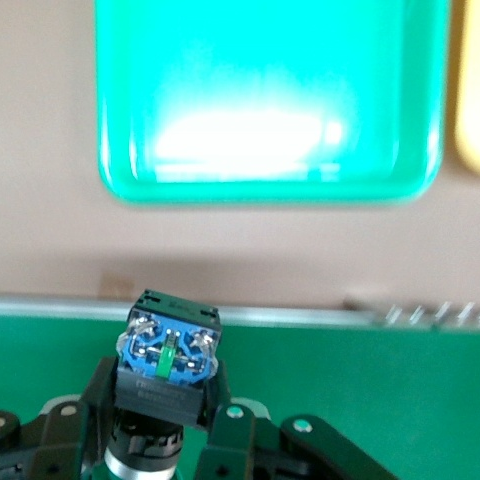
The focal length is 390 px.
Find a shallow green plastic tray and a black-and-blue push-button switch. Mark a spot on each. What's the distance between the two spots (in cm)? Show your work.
Shallow green plastic tray: pixel (267, 185), depth ≈ 29.4 cm
Black-and-blue push-button switch: pixel (164, 362), depth ≈ 13.1 cm
Gap across the image ≈ 10.8 cm
Depth gap = 29.4 − 13.1 = 16.3 cm
Straight-line distance = √(gap across the image² + depth gap²) = √(10.8² + 16.3²) = 19.6 cm
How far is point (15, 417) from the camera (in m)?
0.11
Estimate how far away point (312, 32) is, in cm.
29.7
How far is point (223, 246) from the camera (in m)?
0.32
